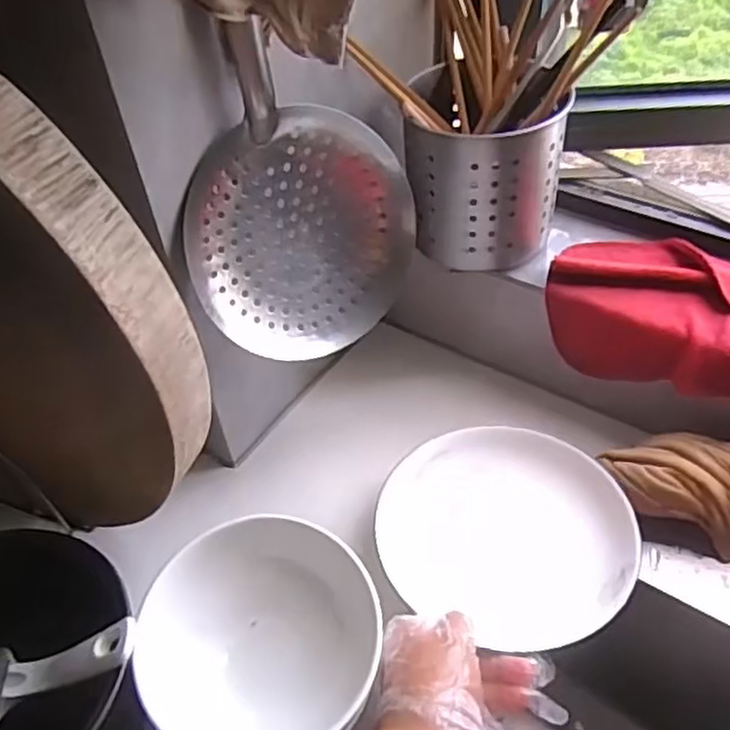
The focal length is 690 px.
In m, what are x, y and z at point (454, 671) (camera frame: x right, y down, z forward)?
(0.049, 0.168, 0.380)

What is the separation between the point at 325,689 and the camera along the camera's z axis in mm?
394

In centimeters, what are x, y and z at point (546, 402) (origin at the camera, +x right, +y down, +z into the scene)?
(17.0, 3.5, 65.0)

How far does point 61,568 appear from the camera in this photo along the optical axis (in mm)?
523

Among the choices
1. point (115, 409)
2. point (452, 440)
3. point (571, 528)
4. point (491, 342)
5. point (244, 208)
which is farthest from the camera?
point (491, 342)

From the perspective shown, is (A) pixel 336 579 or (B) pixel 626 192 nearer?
(A) pixel 336 579

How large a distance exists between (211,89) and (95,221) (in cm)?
15.0

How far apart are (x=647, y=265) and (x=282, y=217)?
0.287 meters

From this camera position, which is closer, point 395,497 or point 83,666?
point 83,666

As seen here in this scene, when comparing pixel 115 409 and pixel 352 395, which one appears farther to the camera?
pixel 352 395

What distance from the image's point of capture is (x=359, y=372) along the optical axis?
68.5 cm

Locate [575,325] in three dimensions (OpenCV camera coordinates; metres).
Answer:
(0.171, -0.032, 0.562)

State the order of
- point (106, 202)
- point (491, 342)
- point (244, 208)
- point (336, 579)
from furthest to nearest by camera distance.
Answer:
point (491, 342) → point (244, 208) → point (336, 579) → point (106, 202)

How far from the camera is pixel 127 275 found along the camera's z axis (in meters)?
0.309

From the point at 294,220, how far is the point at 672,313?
0.296m

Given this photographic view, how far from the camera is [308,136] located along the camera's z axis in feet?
1.504

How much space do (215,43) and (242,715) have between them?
385 millimetres

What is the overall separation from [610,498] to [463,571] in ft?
0.393

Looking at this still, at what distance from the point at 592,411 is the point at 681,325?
12.7 centimetres

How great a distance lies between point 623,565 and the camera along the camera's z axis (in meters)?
0.472

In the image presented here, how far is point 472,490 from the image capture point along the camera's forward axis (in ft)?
1.779

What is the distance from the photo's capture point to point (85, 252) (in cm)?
29.1

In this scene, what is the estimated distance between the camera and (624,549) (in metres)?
0.481
